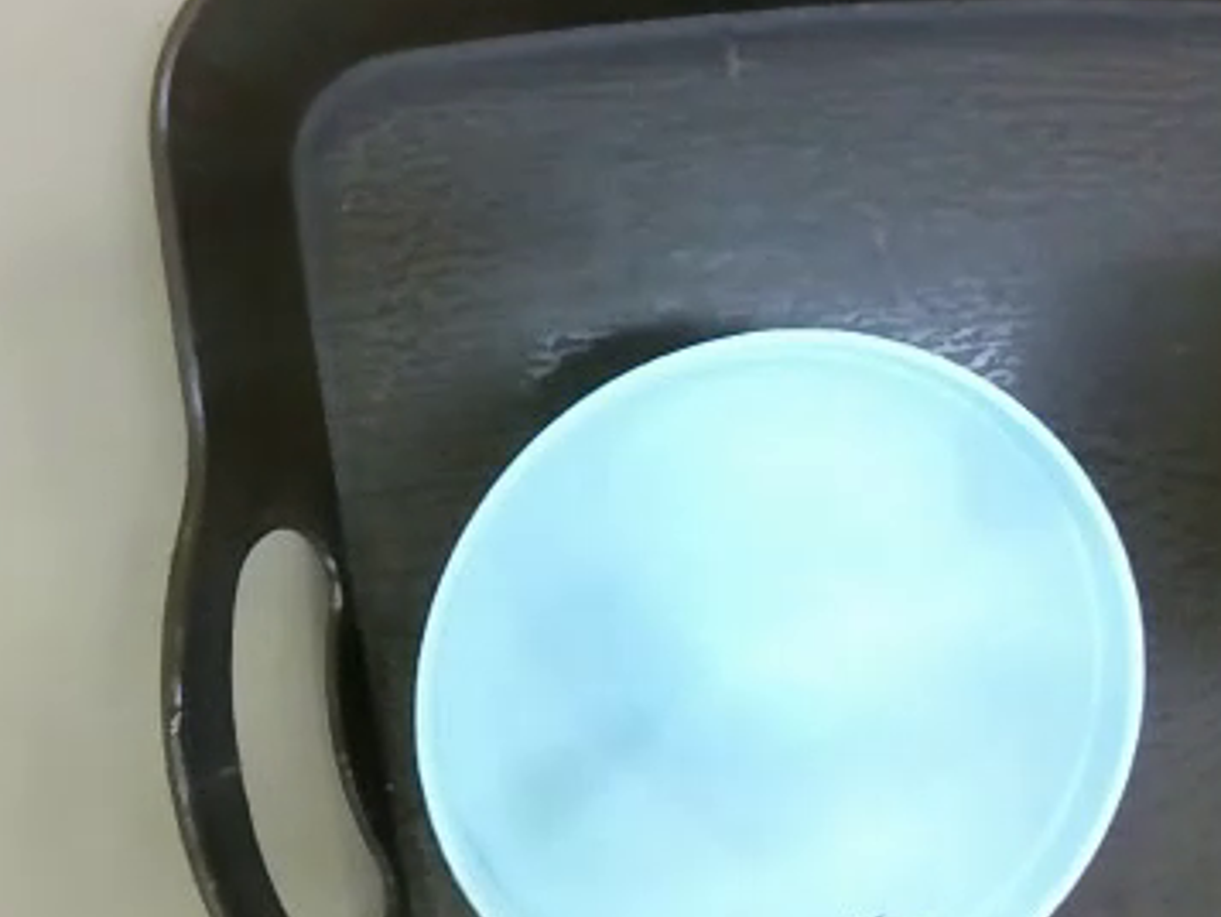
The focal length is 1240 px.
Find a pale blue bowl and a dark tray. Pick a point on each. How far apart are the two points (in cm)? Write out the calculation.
Pale blue bowl: pixel (784, 658), depth ~ 21.5 cm
Dark tray: pixel (1126, 145), depth ~ 22.5 cm
Gap in the image plane ~ 12.6 cm
Depth gap = 22.5 - 21.5 = 1.0 cm
Distance = sqrt(gap in the image plane**2 + depth gap**2) = sqrt(12.6**2 + 1.0**2) = 12.6 cm
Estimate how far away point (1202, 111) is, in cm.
22.4
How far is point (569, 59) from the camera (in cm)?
21.7
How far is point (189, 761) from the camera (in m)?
0.196
